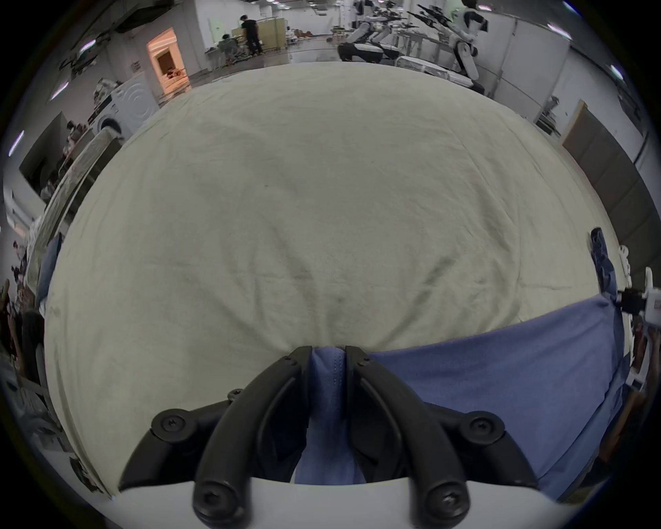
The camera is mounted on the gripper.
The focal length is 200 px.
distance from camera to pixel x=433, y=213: 13.2cm
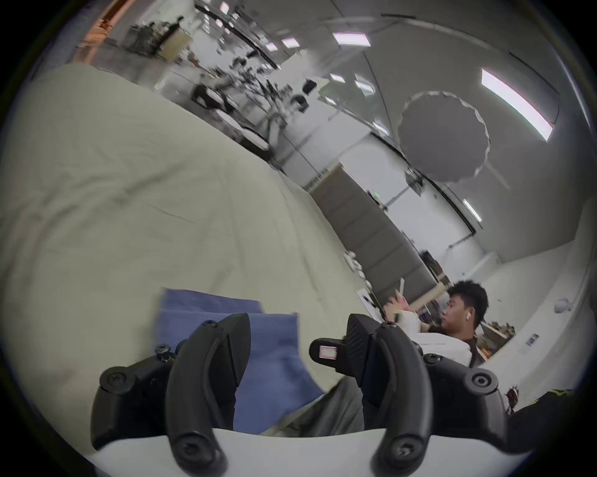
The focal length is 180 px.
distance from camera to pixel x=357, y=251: 110.3cm
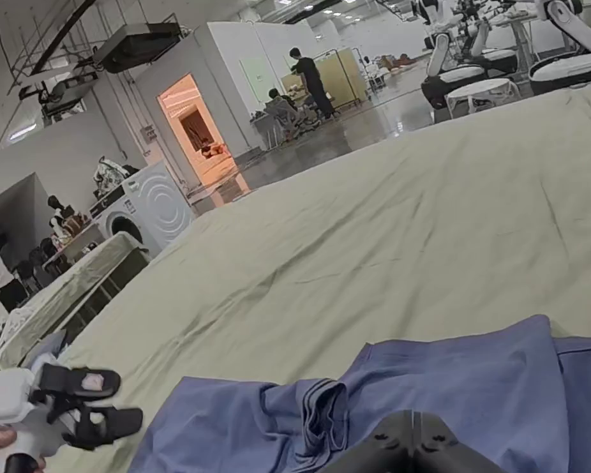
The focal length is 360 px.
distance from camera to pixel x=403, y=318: 33.7cm
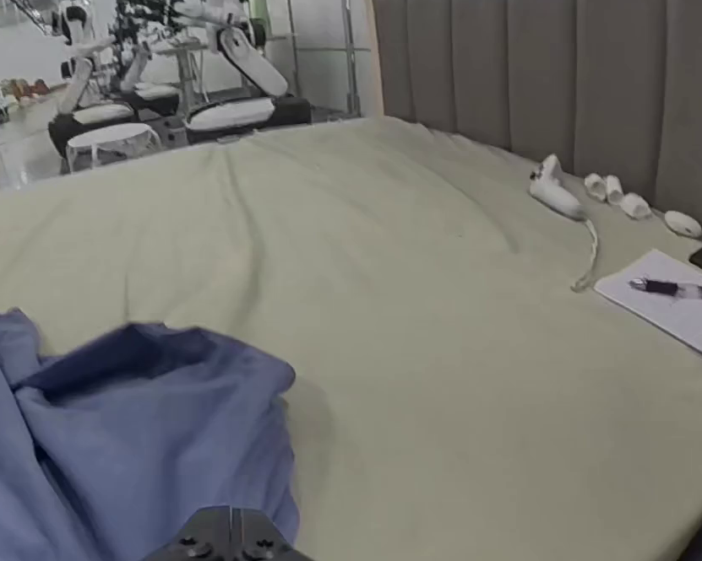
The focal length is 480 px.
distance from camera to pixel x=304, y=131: 114.5cm
